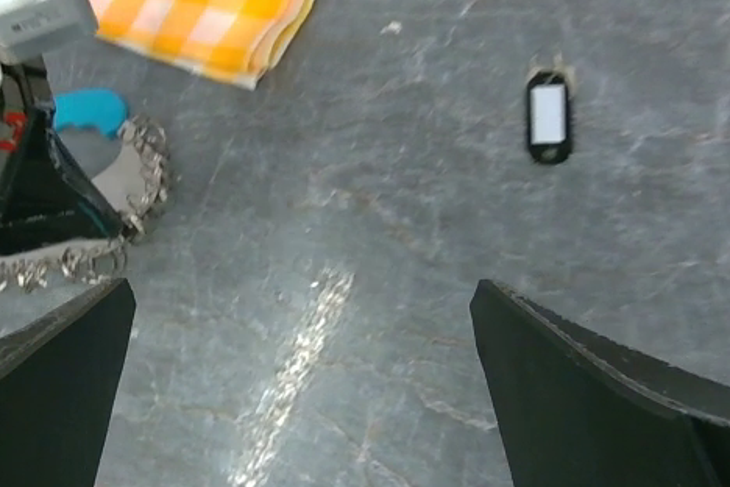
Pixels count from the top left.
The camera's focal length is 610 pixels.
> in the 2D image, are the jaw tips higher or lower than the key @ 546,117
lower
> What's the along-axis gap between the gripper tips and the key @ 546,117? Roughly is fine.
15 cm
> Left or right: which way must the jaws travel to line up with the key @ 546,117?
right
